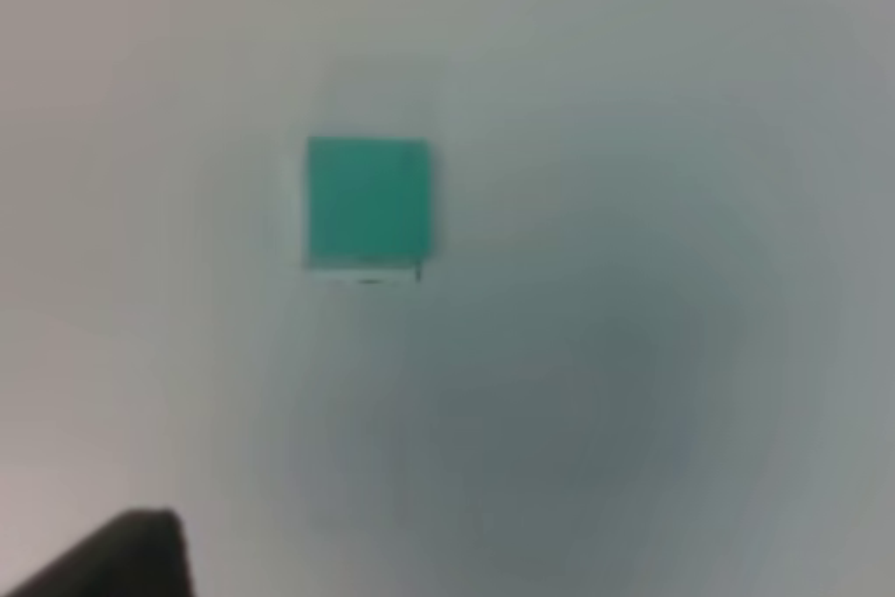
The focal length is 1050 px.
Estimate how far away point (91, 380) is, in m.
0.360
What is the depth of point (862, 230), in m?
0.458
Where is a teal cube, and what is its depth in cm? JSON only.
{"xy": [366, 203], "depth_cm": 35.7}
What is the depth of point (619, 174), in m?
0.430
